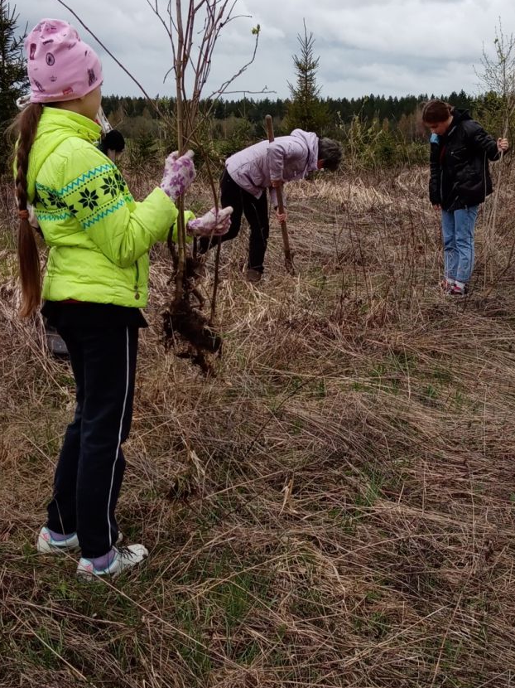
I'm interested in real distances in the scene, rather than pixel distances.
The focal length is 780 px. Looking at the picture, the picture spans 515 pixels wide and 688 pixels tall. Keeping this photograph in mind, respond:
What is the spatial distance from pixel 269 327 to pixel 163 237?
2645 mm

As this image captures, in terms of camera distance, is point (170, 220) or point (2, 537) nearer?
point (170, 220)

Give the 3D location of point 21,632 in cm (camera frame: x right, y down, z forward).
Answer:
(-67, 83, 232)

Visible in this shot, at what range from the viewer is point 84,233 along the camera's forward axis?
2.27m

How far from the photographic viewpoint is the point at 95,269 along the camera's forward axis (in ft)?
7.46

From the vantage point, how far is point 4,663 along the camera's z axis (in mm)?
2194

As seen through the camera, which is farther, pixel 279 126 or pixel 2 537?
pixel 279 126

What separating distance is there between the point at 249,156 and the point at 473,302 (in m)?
2.00

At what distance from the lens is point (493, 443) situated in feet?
11.2

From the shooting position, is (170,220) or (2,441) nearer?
(170,220)

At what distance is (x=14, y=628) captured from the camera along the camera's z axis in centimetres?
232

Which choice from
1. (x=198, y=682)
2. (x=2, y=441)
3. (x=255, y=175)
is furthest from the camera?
(x=255, y=175)

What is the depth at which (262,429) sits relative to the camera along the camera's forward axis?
3567 mm

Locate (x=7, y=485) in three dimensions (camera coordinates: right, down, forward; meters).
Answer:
(-1.02, 0.58, 3.33)

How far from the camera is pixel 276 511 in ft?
9.63

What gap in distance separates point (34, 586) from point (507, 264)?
523 centimetres

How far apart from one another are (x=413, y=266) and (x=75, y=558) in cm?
446

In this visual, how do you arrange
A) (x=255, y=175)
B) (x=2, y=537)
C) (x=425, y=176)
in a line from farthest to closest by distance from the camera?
(x=425, y=176), (x=255, y=175), (x=2, y=537)

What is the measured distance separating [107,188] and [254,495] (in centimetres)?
140

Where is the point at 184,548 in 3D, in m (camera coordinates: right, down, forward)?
(-0.25, 0.71, 2.73)

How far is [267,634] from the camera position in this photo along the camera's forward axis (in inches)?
90.0

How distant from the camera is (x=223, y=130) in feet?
19.3

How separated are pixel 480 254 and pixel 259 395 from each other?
374 cm
